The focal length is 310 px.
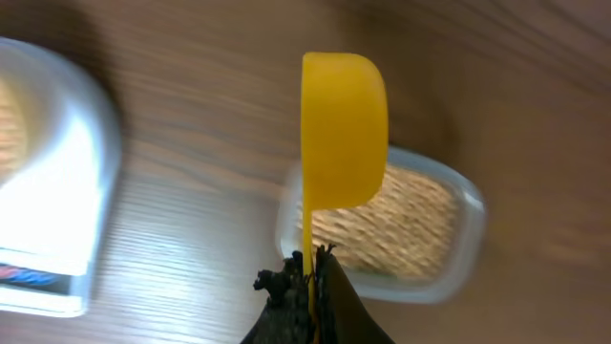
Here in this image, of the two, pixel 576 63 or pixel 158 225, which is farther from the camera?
pixel 576 63

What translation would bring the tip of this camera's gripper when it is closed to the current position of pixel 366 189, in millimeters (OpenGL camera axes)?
(21, 28, -8)

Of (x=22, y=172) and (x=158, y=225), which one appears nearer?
(x=22, y=172)

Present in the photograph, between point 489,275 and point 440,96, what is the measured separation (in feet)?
0.712

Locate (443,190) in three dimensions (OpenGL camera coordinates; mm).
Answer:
(125, -18, -275)

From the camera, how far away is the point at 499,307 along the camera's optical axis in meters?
0.367

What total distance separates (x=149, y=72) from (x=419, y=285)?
30.0 cm

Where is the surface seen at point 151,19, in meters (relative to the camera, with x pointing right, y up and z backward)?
(-0.128, 0.127, -0.260)

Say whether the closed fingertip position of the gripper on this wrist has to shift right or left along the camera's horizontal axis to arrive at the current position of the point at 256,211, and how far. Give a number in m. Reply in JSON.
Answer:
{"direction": "left", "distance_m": 0.045}

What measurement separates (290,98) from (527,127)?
0.860 ft

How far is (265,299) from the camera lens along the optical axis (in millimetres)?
319

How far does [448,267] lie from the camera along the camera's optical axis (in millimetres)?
273

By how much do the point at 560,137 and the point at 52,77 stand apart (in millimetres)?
489

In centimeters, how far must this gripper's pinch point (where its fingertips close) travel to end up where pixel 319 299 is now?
2.4

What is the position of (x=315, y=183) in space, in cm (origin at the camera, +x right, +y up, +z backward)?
(0.4, -0.4, -9.9)

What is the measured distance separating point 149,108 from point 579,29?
44.5 cm

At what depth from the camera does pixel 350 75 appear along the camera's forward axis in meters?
0.105

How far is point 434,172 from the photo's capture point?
0.830ft

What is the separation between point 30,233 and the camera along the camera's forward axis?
251mm

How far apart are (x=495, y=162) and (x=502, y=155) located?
0.011m

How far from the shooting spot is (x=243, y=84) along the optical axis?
28.0 cm

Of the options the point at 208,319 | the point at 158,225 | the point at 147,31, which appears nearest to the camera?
the point at 147,31

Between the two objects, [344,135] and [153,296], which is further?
[153,296]

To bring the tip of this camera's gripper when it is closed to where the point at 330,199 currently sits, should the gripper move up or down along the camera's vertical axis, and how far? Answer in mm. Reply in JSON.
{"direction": "up", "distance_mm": 26}

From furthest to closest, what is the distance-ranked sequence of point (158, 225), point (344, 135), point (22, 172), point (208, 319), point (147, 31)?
point (208, 319), point (158, 225), point (147, 31), point (22, 172), point (344, 135)

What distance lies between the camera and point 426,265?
0.279 meters

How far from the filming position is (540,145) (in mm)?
342
